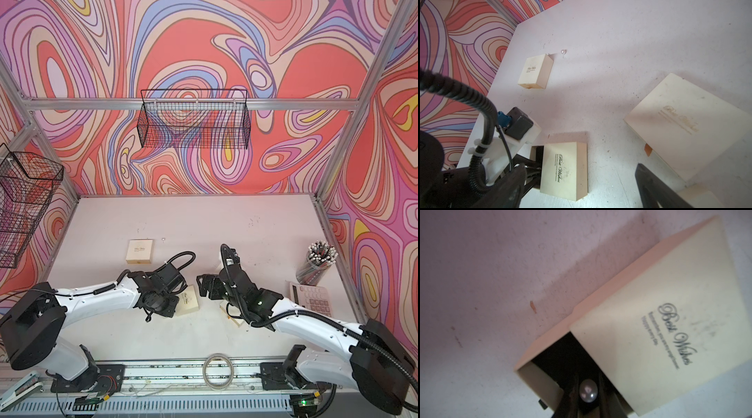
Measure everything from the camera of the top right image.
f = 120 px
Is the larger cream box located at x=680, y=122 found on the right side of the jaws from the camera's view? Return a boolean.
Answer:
true
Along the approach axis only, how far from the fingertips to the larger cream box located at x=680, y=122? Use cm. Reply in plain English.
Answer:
The larger cream box located at x=680, y=122 lies ahead of the gripper tips, along the gripper axis, by 5.7 centimeters.
